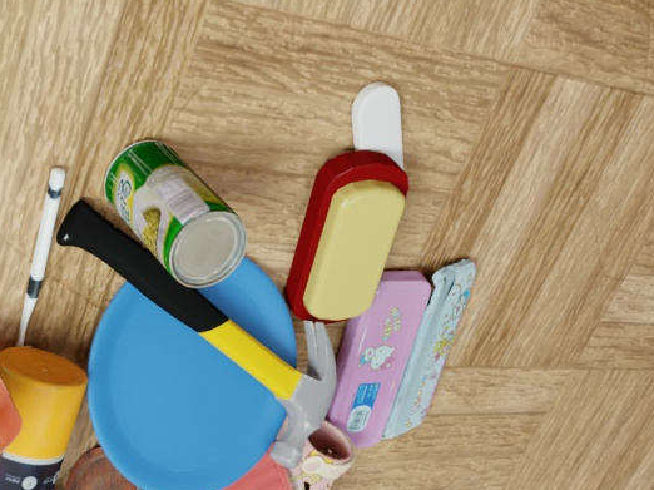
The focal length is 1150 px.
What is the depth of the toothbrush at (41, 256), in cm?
92.7
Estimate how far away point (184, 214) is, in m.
0.849
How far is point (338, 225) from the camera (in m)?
1.018
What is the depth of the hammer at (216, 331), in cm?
98.8
